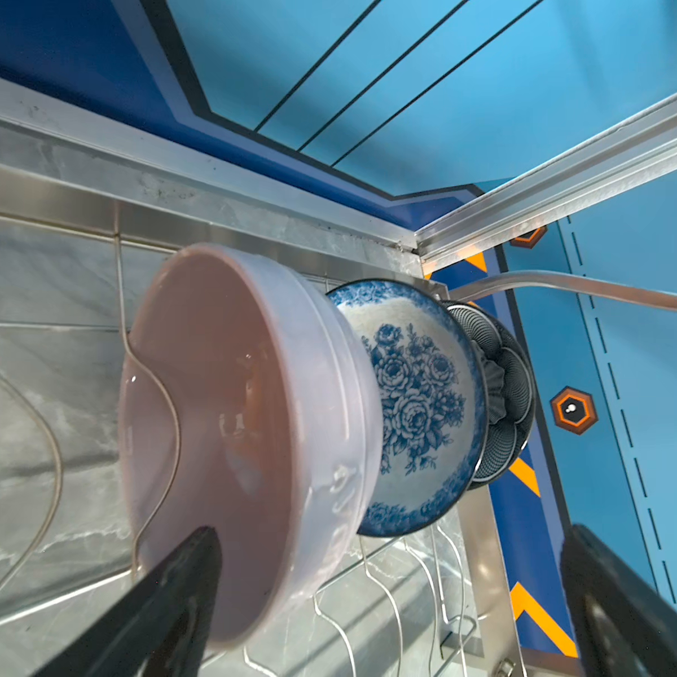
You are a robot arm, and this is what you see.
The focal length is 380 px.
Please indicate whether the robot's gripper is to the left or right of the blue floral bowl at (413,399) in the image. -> left
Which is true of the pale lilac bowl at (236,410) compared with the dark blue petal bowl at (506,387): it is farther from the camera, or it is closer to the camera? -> closer
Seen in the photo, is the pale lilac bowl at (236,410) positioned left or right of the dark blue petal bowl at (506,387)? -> left
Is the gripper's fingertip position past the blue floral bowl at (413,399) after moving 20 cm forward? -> Yep.
